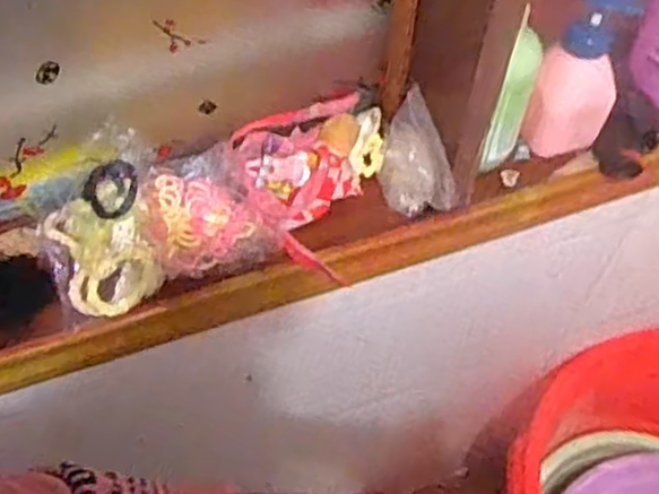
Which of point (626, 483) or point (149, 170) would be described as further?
point (626, 483)

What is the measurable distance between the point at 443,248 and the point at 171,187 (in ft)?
0.84

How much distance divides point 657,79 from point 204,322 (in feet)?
1.55

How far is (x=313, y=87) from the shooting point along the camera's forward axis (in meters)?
0.68

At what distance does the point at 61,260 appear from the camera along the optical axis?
621 mm

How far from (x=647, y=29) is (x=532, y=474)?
2.061 feet

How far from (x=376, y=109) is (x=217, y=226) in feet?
0.65

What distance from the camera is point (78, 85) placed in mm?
597

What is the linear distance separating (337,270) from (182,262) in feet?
0.45

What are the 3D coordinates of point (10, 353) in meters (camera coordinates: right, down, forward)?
(-0.267, 0.089, 0.615)

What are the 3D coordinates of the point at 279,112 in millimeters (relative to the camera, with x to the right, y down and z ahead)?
(-46, -123, 680)

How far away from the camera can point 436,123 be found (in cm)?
63.9

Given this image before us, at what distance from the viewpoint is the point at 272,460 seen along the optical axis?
1114 mm

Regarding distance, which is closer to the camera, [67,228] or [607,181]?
[67,228]

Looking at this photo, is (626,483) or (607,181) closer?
(607,181)

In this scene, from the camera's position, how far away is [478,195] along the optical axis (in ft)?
2.28

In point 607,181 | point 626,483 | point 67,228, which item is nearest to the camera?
point 67,228

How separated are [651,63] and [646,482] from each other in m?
0.85

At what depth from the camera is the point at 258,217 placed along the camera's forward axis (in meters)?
0.64

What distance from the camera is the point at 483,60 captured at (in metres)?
0.54

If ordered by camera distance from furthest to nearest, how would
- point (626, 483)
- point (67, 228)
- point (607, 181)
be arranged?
point (626, 483) > point (607, 181) > point (67, 228)

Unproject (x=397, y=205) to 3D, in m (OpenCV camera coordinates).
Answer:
(0.060, -0.038, 0.684)

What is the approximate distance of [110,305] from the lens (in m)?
0.62
